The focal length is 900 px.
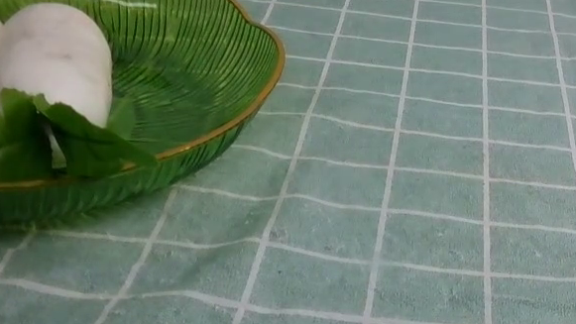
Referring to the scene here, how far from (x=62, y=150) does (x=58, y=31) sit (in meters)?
0.094

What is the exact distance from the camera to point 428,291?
0.364 m

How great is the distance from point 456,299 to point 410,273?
24mm

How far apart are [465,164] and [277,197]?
3.94 inches

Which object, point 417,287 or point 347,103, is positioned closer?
point 417,287

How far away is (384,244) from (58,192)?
0.133 metres

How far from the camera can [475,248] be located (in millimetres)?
391

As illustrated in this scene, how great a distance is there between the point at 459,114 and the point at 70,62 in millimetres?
205

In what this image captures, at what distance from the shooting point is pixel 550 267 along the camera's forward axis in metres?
0.379

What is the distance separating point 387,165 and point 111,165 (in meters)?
0.140

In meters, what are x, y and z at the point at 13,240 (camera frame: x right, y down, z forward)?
(-0.111, 0.033, 0.392)

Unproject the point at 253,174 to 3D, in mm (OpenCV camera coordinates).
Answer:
(-16, 6, 442)

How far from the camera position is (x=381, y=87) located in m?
0.525

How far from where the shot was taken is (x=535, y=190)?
433 millimetres

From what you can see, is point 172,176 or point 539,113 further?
point 539,113

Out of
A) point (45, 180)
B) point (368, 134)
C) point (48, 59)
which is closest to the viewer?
point (45, 180)

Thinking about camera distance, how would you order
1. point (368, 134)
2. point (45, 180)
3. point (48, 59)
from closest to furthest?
point (45, 180) → point (48, 59) → point (368, 134)

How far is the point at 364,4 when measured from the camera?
0.636 m

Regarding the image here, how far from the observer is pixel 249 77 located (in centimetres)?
47.4

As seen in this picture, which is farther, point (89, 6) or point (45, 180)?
point (89, 6)

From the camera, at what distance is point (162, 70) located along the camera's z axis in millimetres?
527

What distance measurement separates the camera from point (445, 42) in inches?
23.05

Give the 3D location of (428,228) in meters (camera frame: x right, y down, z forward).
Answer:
(0.063, 0.030, 0.405)
